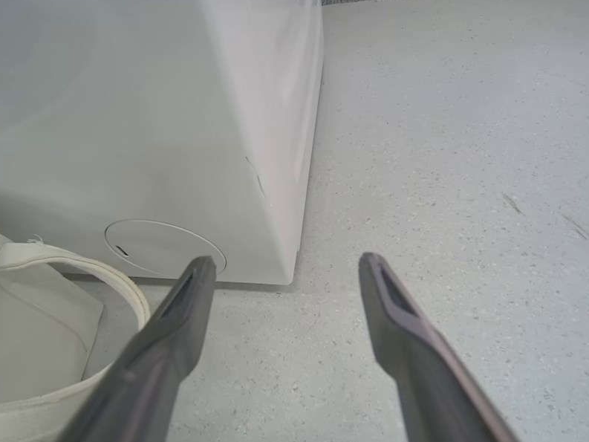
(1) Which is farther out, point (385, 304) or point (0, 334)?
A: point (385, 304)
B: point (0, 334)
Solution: B
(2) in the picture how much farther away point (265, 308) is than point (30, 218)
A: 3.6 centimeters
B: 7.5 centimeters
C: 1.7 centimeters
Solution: B
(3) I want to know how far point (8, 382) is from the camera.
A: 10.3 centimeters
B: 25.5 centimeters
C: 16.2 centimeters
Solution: B
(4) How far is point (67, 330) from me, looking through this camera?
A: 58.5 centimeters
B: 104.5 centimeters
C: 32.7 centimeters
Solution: C
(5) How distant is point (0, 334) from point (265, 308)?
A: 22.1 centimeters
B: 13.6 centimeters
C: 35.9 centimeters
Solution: A
